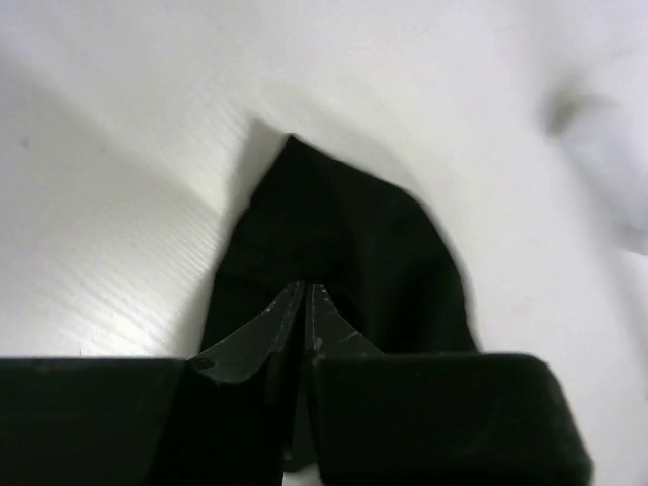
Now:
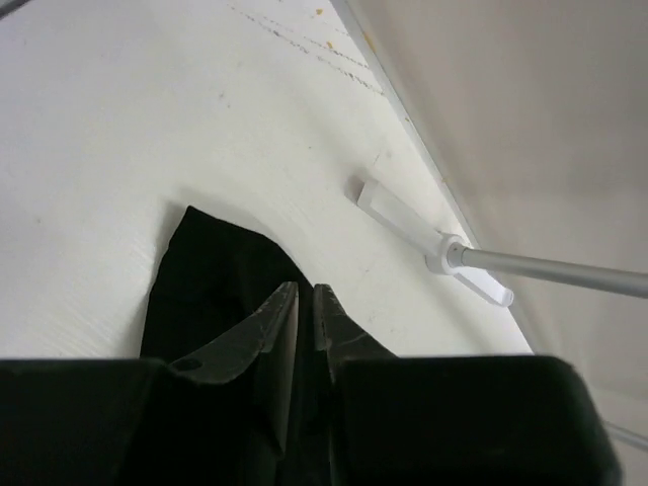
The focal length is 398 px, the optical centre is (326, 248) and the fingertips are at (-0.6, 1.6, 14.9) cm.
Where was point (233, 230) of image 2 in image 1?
[349, 180]
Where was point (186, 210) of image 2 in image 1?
[285, 141]
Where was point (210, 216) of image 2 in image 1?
[320, 153]
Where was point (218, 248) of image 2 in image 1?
[323, 208]
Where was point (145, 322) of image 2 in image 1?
[207, 312]
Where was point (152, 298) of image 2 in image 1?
[218, 280]
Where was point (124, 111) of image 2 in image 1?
out of view
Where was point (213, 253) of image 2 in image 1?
[315, 215]
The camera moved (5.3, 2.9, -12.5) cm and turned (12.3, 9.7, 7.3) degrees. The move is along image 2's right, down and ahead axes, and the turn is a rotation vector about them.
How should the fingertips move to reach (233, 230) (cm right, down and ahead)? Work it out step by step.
Match in image 1: (349, 180)
Lens distortion: small
Corrected for the turn = (349, 180) rotated by (-12.3, -9.7, -7.3) degrees = (278, 268)
Parallax in x = 278 - 233 = 45 px
Pixels from centre = 278 - 326 = -48 px
Depth = (focal length · move right - pixels from centre · move ahead) / parallax = (398 · 5.3 - (-48) · (-12.5)) / 45 = (2109.4 - 600) / 45 = 1509.4 / 45 = 33.5 cm
Right of the camera = (x - centre x) · depth / focal length = (233 - 326) · 33.5 / 398 = -7.8 cm
Down from the camera = (y - centre y) · depth / focal length = (230 - 248) · 33.5 / 398 = -1.5 cm
From the fingertips = (right, down, depth) - fingertips = (-7.8, -1.5, 33.5) - (-0.6, 1.6, 14.9) = (-7.2, -3.1, 18.6) cm
Between the fingers? no
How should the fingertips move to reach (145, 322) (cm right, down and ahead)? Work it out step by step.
Match in image 1: (207, 312)
Lens distortion: small
Corrected for the turn = (207, 312) rotated by (-12.3, -9.7, -7.3) degrees = (134, 434)
Parallax in y = 434 - 322 = 112 px
Pixels from centre = 434 - 248 = 186 px
Depth = (focal length · move down - pixels from centre · move ahead) / parallax = (398 · 2.9 - 186 · (-12.5)) / 112 = (1154.2 - (-2325)) / 112 = 3479.2 / 112 = 31.1 cm
Right of the camera ≈ -14.3 cm
Down from the camera ≈ 5.8 cm
From the fingertips = (right, down, depth) - fingertips = (-14.3, 5.8, 31.1) - (-0.6, 1.6, 14.9) = (-13.7, 4.2, 16.2) cm
Between the fingers? no
